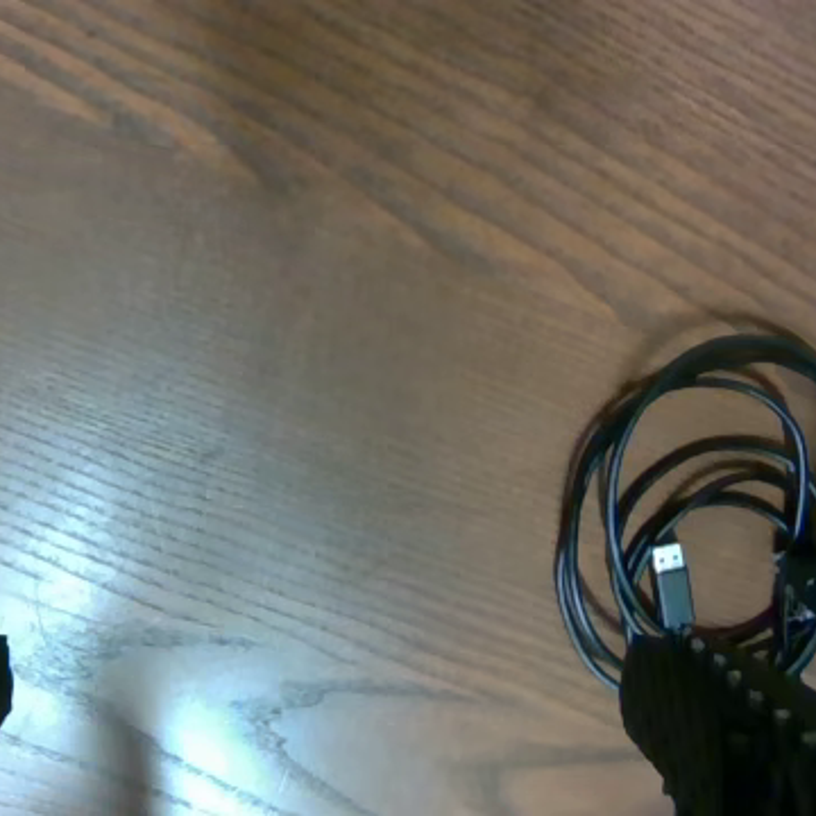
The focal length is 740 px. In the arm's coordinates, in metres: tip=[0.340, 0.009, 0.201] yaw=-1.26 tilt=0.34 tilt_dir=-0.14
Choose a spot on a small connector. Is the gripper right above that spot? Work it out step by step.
Small connector: at (669, 567)
Going straight down, the gripper lands at: (240, 411)
Gap right in the image ≈ 0.191 m
Gap up in the image ≈ -0.072 m
Image right, in the arm's axes = (cos(yaw), sin(yaw)) = (cos(-1.26), sin(-1.26)) = (0.306, -0.952)
Image up, in the arm's axes = (-sin(yaw), cos(yaw)) = (0.952, 0.306)
Move = gap right · image right + gap up · image up = 0.191 · (0.306, -0.952) + (-0.072) · (0.952, 0.306) = (-0.010, -0.204) m
Target = tip + move = (0.340, 0.009) + (-0.010, -0.204) = (0.330, -0.195) m
Length of the move = √((-0.010)² + (-0.204)²) = 0.204 m
Lined up (within 0.02 m)? 0.204 ≥ 0.02, so no
